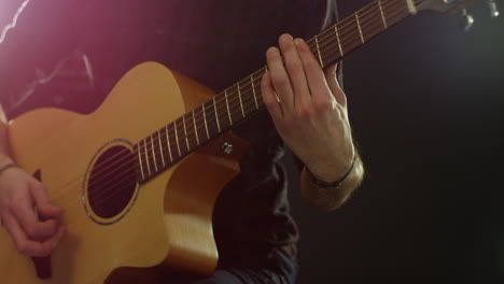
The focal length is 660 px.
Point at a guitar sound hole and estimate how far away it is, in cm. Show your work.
Pixel: (112, 182)
Opposite edges: (102, 217), (122, 146)
Size in the image = √((122 - 102)² + (217 - 146)²) = 74 px
Actual size ≈ 10.2 cm
Depth = focal length × actual size / size in the image = 660 × 10.2 / 74 = 91.0 cm
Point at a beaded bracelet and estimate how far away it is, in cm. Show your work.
Pixel: (326, 183)
Opposite edges: (310, 182), (351, 171)
Size in the image = √((351 - 310)² + (182 - 171)²) = 42 px
Actual size ≈ 5.6 cm
Depth = focal length × actual size / size in the image = 660 × 5.6 / 42 = 88.0 cm
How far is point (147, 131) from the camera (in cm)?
90.2
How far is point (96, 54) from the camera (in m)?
1.186
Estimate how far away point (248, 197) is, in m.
1.009
